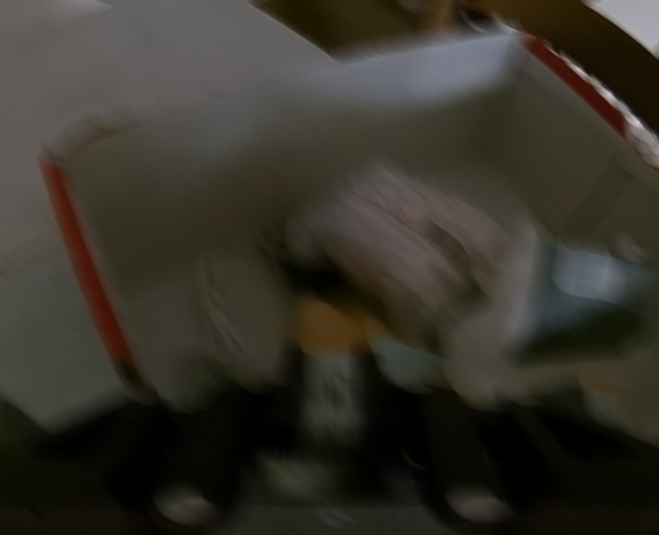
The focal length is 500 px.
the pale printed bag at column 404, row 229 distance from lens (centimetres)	21.2
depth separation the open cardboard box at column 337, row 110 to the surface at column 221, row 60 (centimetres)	14.6
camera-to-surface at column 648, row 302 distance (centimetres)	19.3
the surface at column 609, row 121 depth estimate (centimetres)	24.3
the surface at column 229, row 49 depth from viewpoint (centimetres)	39.8
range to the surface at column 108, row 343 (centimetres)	13.5
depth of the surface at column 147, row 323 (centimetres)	25.0
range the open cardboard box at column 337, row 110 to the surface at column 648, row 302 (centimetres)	17.8
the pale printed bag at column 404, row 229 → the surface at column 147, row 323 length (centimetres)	14.1
